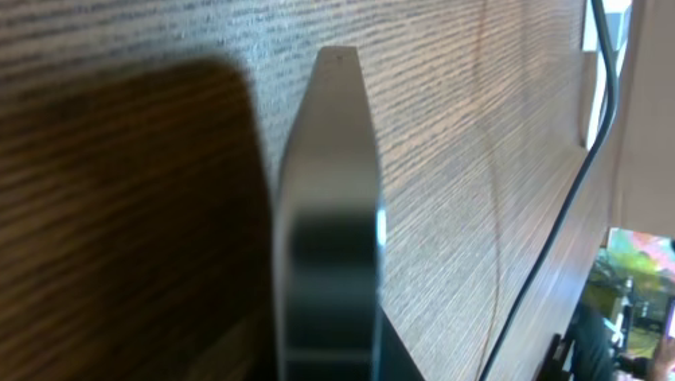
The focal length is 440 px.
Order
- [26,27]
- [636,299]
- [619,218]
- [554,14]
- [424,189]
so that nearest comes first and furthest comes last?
[26,27] < [424,189] < [554,14] < [619,218] < [636,299]

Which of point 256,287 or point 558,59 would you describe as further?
point 558,59

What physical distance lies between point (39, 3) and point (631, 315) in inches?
95.55

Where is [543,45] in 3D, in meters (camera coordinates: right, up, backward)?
(0.122, 0.086, -0.255)

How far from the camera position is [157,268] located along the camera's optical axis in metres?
0.083

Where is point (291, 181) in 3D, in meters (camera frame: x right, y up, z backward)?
(-0.006, 0.001, -0.055)

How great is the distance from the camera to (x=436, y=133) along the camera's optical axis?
0.165 m

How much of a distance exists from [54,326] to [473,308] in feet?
0.702

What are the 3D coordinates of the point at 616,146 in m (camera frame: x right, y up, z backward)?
(0.433, 0.069, -0.673)

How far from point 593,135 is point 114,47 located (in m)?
0.437

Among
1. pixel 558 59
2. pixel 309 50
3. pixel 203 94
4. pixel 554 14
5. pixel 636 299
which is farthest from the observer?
pixel 636 299

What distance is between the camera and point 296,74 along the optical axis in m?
0.102

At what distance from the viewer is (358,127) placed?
65 mm

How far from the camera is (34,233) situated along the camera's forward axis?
0.065m

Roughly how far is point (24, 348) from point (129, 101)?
42mm

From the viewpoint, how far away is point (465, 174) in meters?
0.195

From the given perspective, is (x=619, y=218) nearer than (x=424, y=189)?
No

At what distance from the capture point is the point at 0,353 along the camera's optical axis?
6.5 centimetres

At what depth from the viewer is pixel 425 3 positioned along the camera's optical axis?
14.1 cm

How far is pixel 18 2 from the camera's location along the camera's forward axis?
0.058 m

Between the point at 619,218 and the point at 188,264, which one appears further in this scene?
the point at 619,218

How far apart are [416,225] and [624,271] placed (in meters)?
2.310

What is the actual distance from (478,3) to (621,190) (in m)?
0.710
